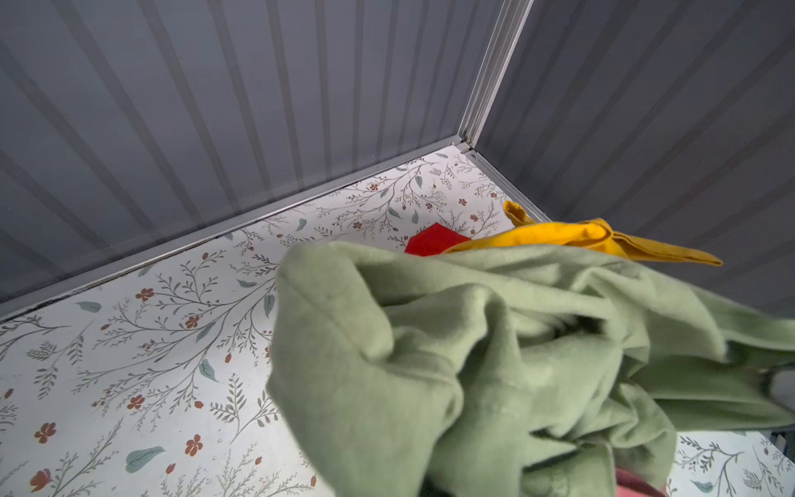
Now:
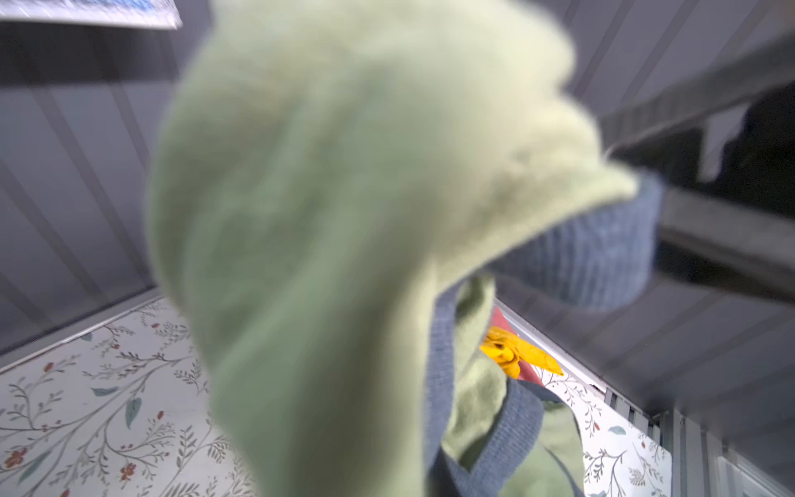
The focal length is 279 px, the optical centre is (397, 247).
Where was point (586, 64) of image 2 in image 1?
out of view
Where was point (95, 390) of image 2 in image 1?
[239, 282]
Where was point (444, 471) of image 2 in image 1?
moved
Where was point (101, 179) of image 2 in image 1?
[247, 89]
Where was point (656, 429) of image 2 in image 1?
[782, 439]
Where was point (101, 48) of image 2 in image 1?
out of view
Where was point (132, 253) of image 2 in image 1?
[261, 166]
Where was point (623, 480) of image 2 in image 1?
[736, 478]
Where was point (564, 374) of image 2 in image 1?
hidden
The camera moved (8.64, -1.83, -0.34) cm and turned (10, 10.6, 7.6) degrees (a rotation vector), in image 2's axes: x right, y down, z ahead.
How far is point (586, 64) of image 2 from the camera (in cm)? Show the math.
Match in image 1: out of view, so can't triangulate
Depth ~ 37.3 cm
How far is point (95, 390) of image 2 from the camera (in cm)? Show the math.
Match in image 1: (239, 282)
Lens distortion: small, but non-square pixels can throw off triangulation
Depth ~ 33.4 cm
